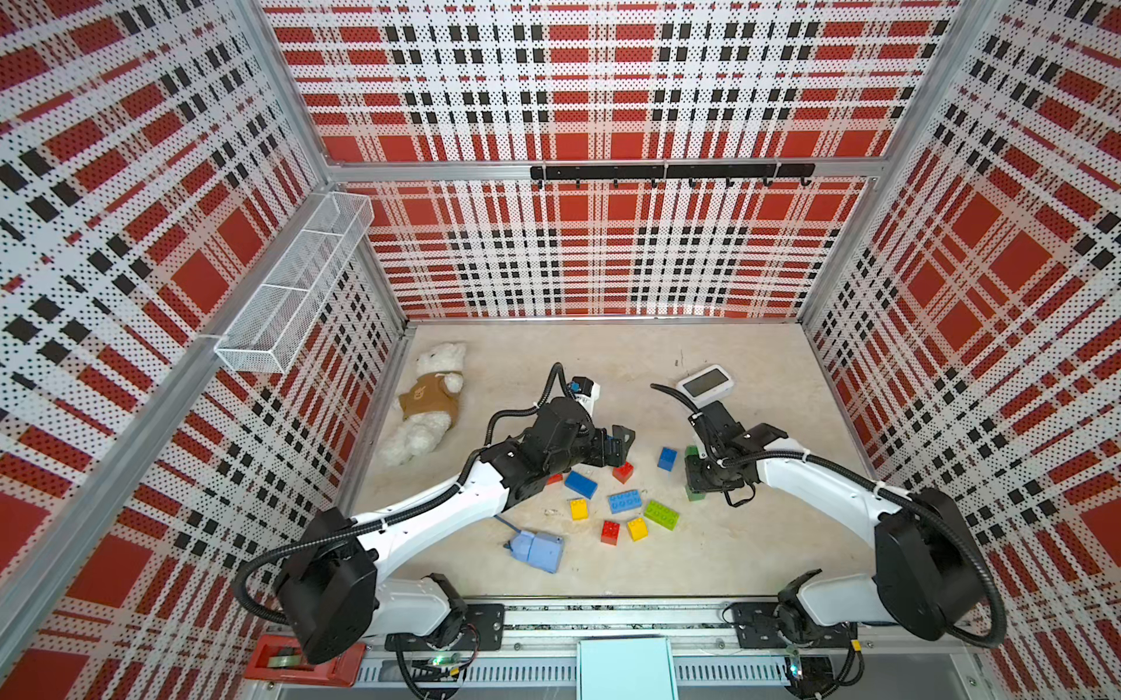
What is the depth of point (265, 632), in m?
0.744
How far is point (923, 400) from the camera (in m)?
0.846
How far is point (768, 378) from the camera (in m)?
1.100
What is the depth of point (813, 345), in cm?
122.3
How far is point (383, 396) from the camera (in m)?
1.103
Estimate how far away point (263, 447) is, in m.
0.748
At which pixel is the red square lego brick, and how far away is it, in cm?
(611, 532), 81.9 cm
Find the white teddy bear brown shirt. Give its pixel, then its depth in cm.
(428, 410), 94.8 cm
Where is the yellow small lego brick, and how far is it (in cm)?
(637, 528), 84.8 cm
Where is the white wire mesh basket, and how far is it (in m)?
(264, 337), 0.694 m
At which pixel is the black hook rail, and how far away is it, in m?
(766, 173), 0.913 m
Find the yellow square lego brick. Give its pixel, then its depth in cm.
(579, 508), 86.7 cm
